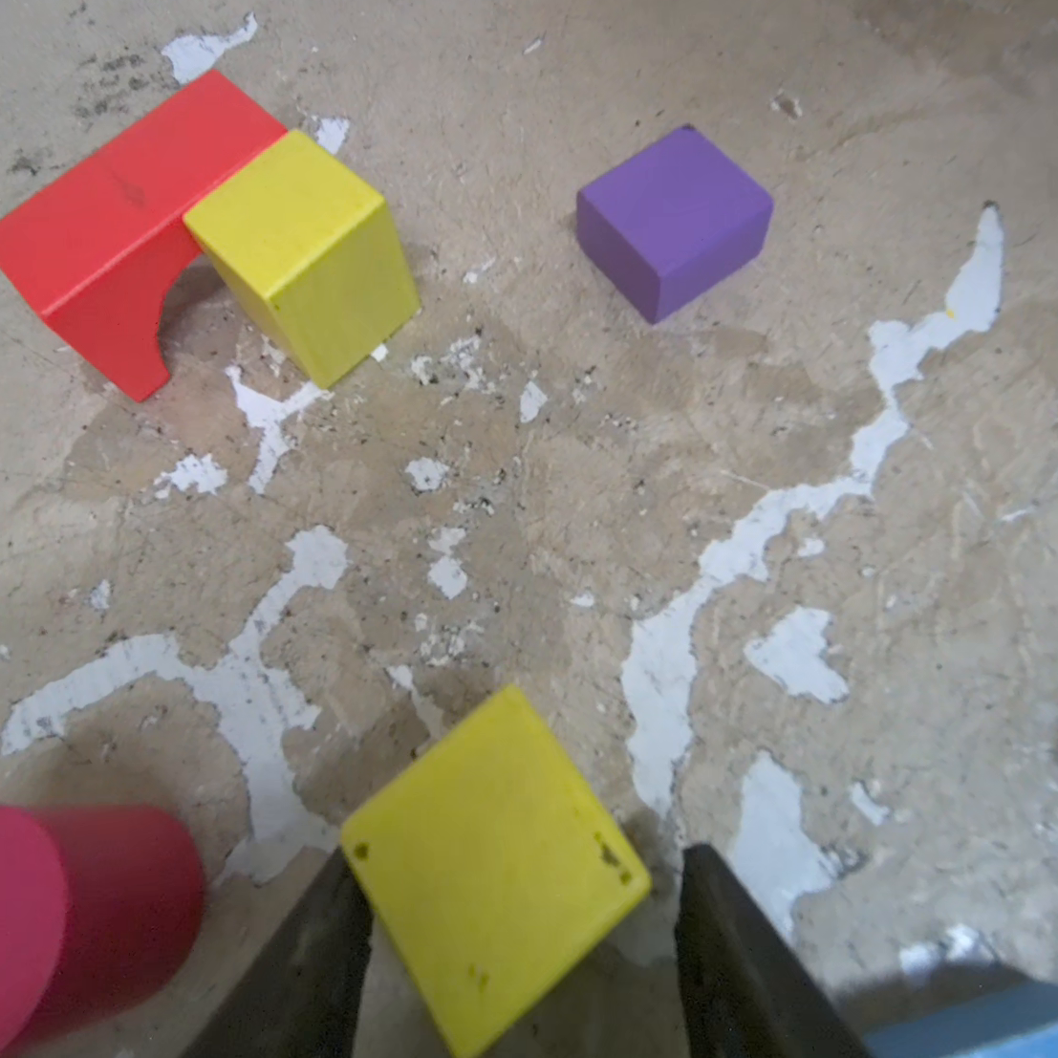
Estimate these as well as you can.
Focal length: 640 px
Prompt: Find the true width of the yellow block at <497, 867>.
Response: ~30 mm

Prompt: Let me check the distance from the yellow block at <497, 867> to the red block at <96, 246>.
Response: ~129 mm

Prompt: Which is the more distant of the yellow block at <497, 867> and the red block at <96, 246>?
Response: the red block

